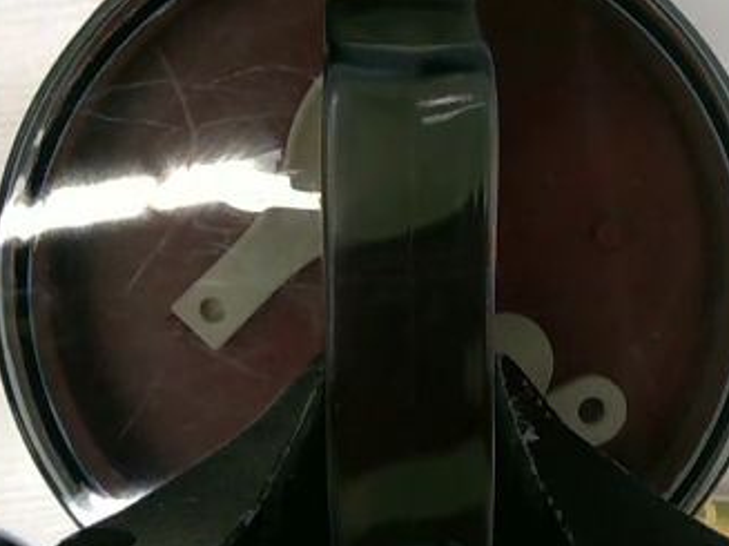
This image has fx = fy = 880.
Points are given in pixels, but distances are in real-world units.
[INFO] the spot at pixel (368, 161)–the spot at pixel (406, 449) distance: 4.0cm
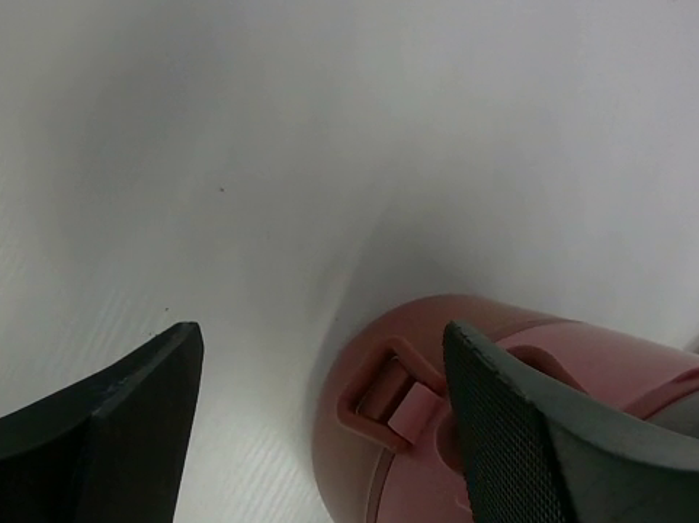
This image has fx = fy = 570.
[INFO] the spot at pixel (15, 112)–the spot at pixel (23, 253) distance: 5.9cm
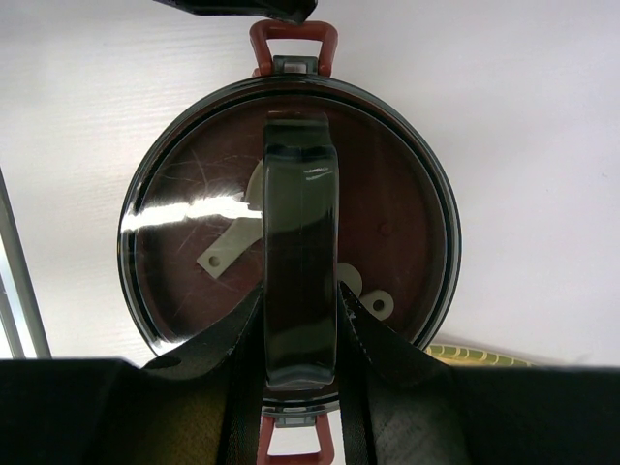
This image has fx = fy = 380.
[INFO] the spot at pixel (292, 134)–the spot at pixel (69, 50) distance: 27.3cm
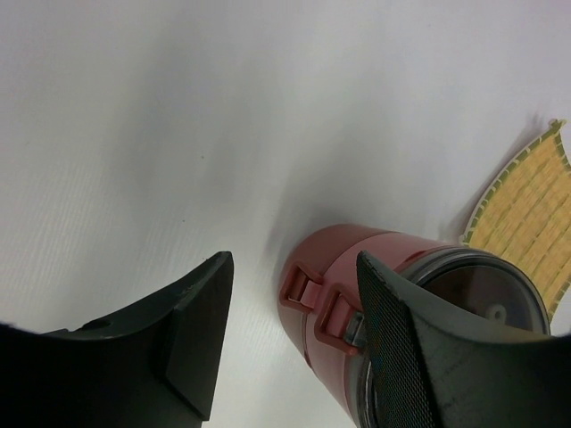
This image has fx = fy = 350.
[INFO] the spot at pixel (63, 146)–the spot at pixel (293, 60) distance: 22.0cm
